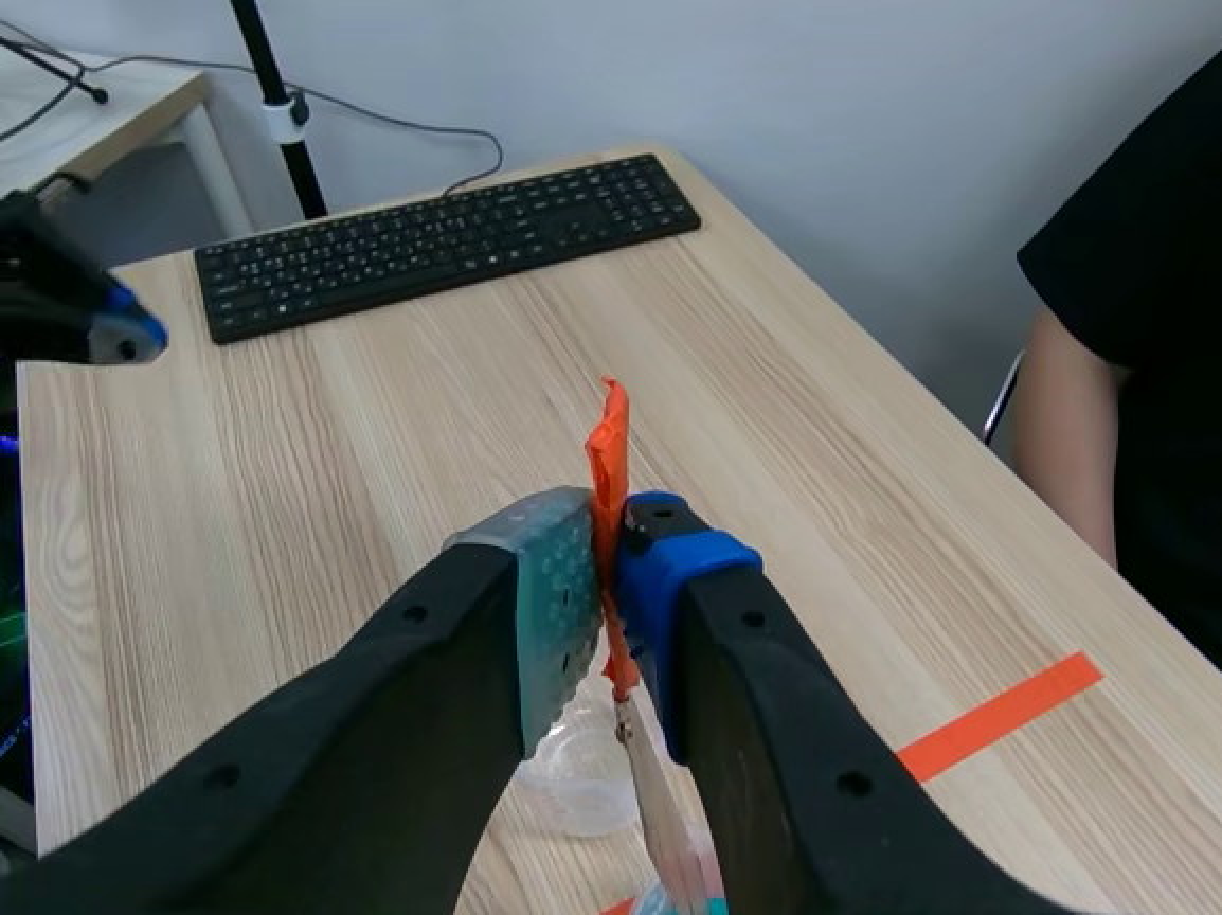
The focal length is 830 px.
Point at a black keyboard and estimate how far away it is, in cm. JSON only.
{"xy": [327, 270], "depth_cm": 69.0}
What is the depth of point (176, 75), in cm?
93.6
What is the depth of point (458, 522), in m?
0.55
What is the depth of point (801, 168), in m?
0.86
